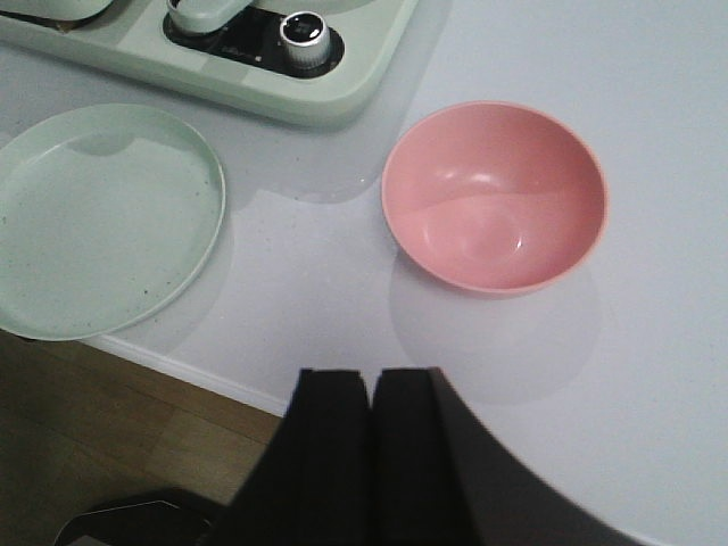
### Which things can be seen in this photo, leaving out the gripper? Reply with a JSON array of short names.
["pink bowl", "pale green plate", "pale green appliance with a silver knob", "white table", "brown floor", "black object on the floor"]

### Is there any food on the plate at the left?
No, it's empty.

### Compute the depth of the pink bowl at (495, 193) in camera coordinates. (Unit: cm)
Around 39.0 centimeters.

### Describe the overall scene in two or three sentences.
A glossy white tabletop holds an empty pink bowl on the right and an empty pale green plate on the left, near the table's edge. Behind them is part of a pale green appliance with a silver knob on a black panel. Dark gripper fingers reach in from the bottom, and a brown floor shows at the lower left.

